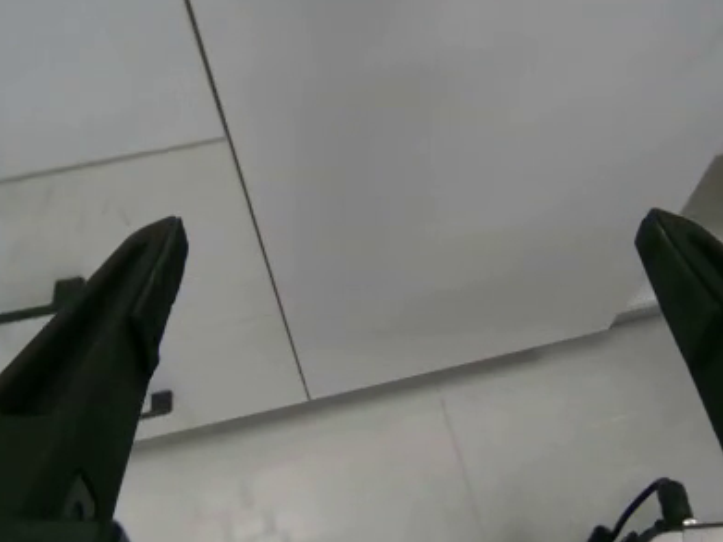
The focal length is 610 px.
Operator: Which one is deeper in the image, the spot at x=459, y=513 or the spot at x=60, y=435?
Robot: spot at x=459, y=513
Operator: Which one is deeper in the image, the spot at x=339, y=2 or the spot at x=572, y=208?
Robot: spot at x=572, y=208
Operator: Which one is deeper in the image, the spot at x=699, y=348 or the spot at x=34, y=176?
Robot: spot at x=34, y=176
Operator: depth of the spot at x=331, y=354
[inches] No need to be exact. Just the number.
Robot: 24
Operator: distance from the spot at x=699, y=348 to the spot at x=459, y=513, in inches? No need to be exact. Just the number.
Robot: 27
